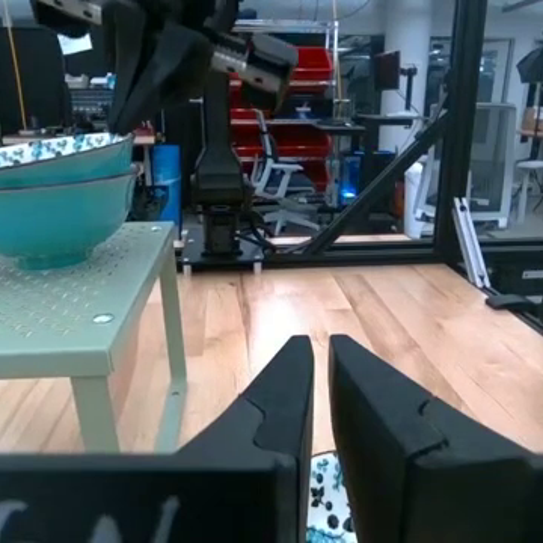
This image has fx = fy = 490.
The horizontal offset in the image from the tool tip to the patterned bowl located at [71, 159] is 119 mm to the left.
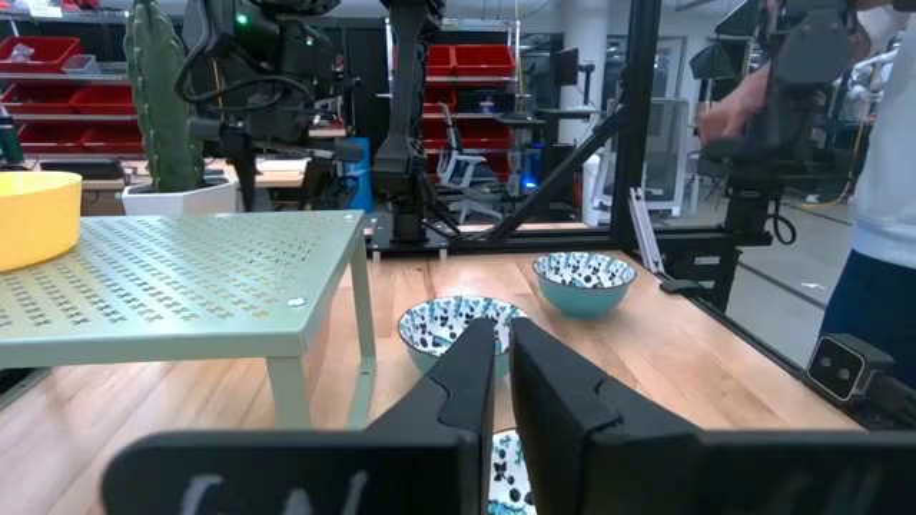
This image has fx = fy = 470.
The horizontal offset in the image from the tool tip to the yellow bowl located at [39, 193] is 264 mm to the left.
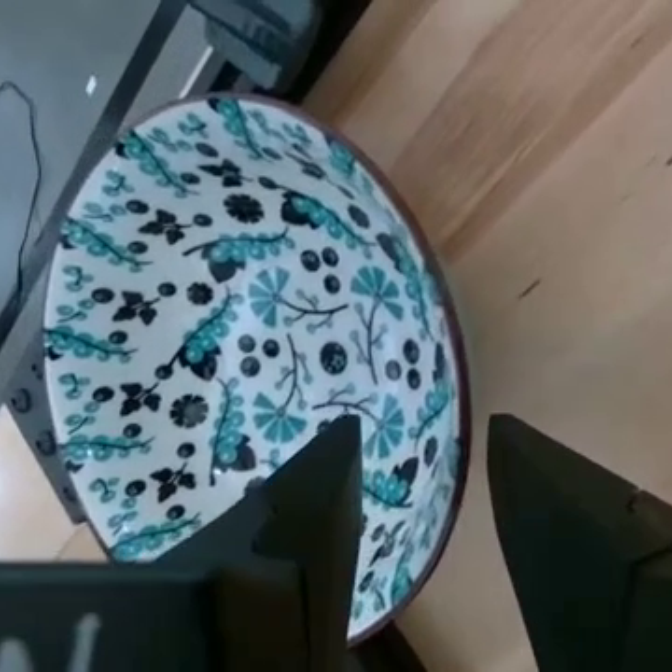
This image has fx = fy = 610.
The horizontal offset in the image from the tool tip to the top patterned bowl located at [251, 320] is 45 mm to the left.
